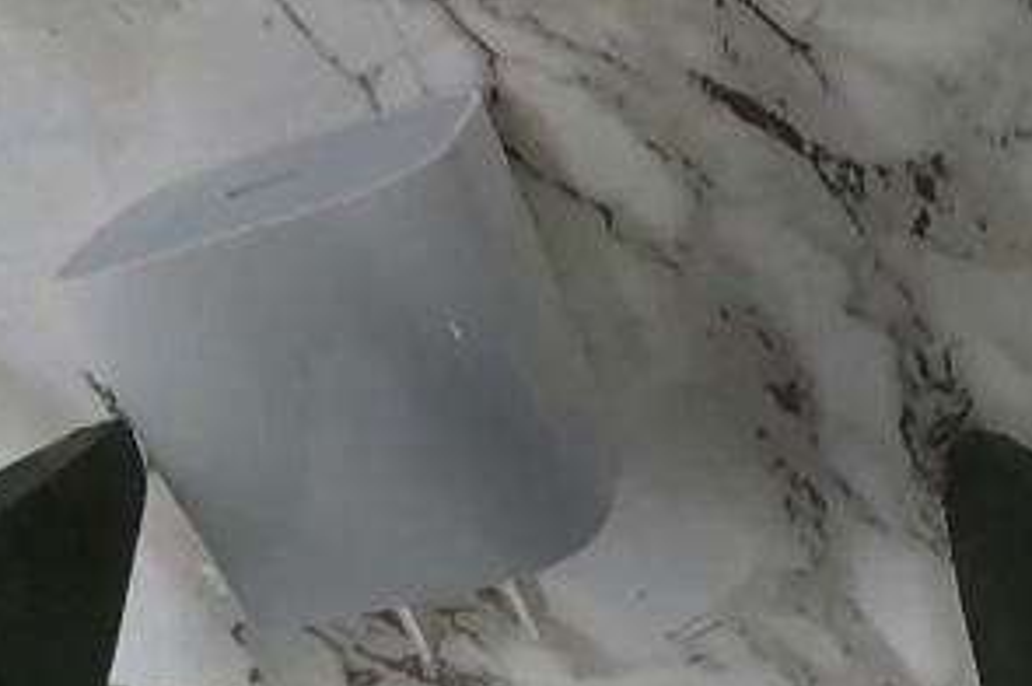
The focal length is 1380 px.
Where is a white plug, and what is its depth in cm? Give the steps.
Position in the image: (355, 355)
Edges: (170, 483), (570, 323)
Size in the image = √((570 - 170)² + (483 - 323)²) = 431 px
Real size ≈ 4.1 cm
Depth = focal length · real size / size in the image = 1380 · 4.1 / 431 = 13.1 cm
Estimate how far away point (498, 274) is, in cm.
12.5
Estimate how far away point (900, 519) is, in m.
0.157
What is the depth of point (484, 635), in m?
0.171
